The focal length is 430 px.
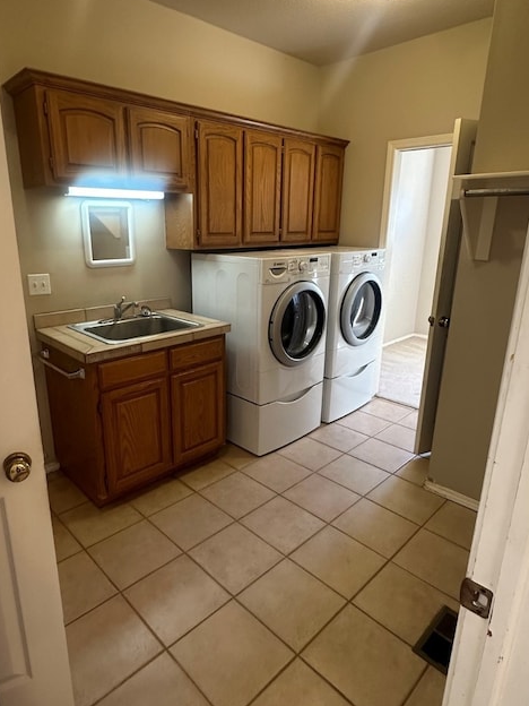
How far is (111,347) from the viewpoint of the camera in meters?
2.01

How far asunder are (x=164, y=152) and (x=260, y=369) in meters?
1.36

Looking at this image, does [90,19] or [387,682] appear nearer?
[387,682]

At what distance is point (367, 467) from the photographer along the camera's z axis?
109 inches

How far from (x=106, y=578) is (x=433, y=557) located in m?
1.48

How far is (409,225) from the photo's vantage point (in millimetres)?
5286

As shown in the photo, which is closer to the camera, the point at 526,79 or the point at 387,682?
the point at 387,682

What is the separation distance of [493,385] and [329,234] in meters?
1.86

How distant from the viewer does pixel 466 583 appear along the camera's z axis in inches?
26.0

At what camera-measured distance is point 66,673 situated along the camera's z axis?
124 centimetres

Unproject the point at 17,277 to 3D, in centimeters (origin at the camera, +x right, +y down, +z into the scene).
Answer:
(-56, -17, 93)

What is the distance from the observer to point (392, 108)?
3.22m

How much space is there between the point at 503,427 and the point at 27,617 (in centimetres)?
127

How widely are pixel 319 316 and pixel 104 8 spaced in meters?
2.15

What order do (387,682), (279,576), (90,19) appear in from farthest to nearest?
(90,19) > (279,576) > (387,682)

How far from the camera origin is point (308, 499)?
2.42m

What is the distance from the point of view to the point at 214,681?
1441mm

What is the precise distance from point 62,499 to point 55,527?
0.23m

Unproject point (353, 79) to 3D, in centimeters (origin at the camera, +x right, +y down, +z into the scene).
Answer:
(68, -213, 338)

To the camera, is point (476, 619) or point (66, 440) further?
point (66, 440)

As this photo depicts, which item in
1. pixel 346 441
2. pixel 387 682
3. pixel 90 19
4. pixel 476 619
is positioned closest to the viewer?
pixel 476 619

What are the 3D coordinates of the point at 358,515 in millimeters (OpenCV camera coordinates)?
(488, 853, 2312)

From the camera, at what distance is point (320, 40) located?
302 cm
